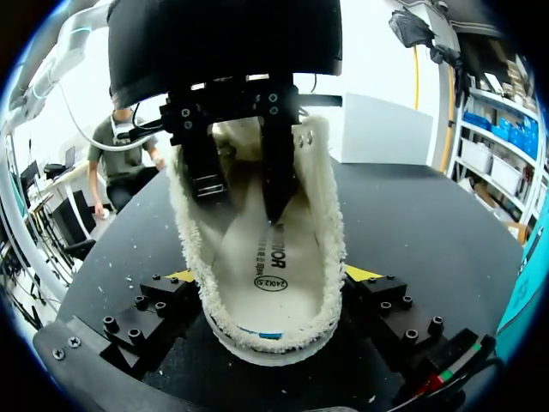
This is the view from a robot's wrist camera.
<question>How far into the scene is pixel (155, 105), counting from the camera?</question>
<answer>Around 113.6 centimetres.</answer>
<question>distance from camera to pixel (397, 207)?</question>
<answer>Around 19.4 centimetres.</answer>
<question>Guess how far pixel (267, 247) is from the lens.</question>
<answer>Around 11.6 centimetres.</answer>
